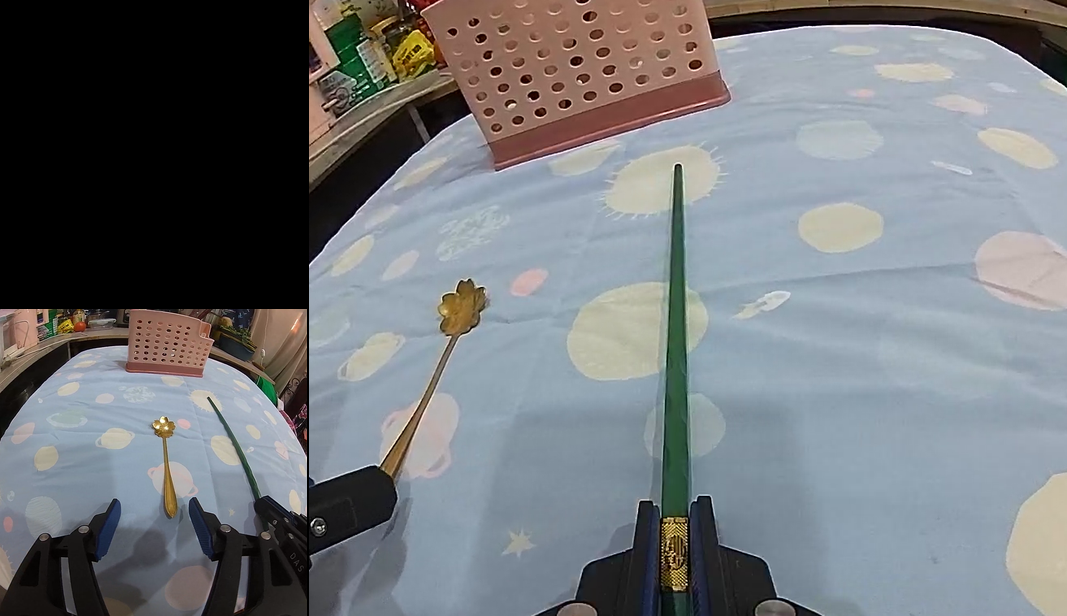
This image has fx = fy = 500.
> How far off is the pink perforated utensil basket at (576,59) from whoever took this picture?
Around 31.7 centimetres.
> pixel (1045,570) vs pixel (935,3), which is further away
Pixel (935,3).
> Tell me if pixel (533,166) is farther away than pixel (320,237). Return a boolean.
False
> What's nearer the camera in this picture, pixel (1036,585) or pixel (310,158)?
Pixel (1036,585).
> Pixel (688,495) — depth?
Around 12.4 centimetres.
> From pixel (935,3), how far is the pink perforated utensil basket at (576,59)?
Around 50.6 centimetres.
